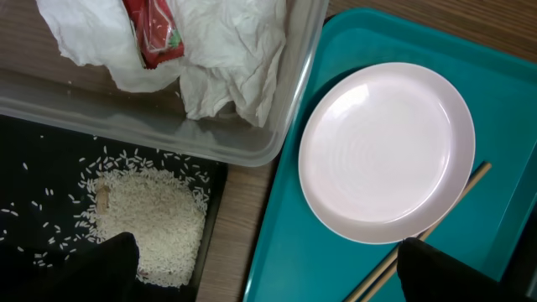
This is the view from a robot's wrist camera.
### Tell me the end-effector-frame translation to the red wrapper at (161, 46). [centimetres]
Left by 8.7 centimeters, up by 5.2 centimeters and forward by 16.3 centimeters

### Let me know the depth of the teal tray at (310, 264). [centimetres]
31.2 centimeters

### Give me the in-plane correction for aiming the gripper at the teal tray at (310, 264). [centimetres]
Right by 4.8 centimeters and down by 18.2 centimeters

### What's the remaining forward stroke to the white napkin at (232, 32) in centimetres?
17.7 centimeters

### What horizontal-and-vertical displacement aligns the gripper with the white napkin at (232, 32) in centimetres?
Left by 3.1 centimeters and up by 6.2 centimeters

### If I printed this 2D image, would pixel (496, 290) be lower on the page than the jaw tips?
Yes

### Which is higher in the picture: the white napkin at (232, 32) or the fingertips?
The white napkin at (232, 32)

